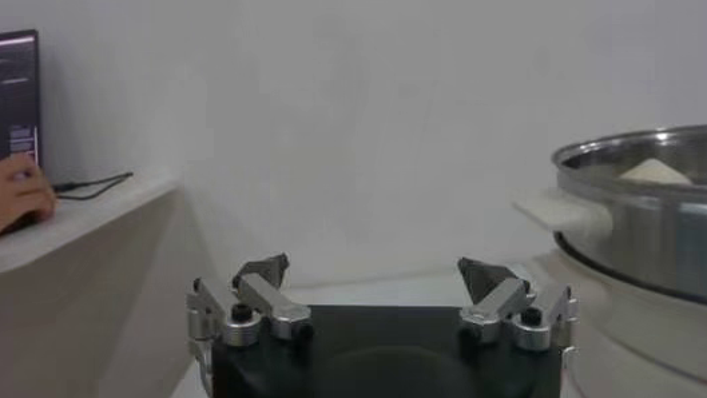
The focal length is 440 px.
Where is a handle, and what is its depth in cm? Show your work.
Position in the image: (564, 214)
Endpoints: (525, 199), (611, 231)
Size in the image = √((611 - 525)² + (231 - 199)²) = 92 px
Physical size ≈ 7.4 cm
Depth = focal length × physical size / size in the image = 440 × 7.4 / 92 = 35.4 cm
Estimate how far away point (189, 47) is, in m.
0.672
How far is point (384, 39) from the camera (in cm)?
66.0
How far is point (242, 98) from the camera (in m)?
0.679
